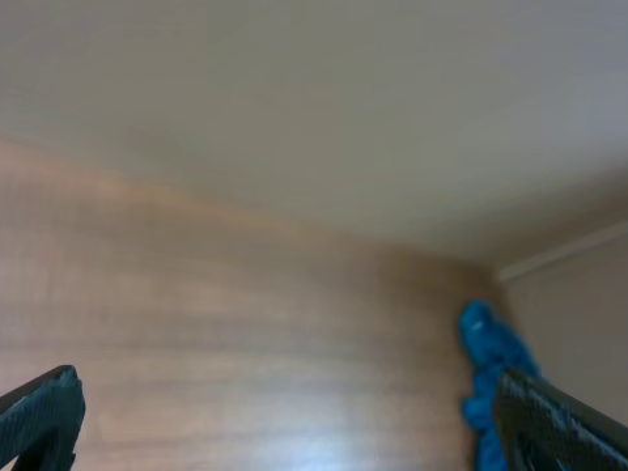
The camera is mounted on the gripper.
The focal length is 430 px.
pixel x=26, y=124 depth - 454mm.
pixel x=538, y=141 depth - 606mm.
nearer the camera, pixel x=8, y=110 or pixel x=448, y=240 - Pixel x=8, y=110.
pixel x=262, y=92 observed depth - 458mm.
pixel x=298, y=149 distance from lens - 555mm.
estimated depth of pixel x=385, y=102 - 498mm.
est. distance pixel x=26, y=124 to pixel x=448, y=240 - 737mm.
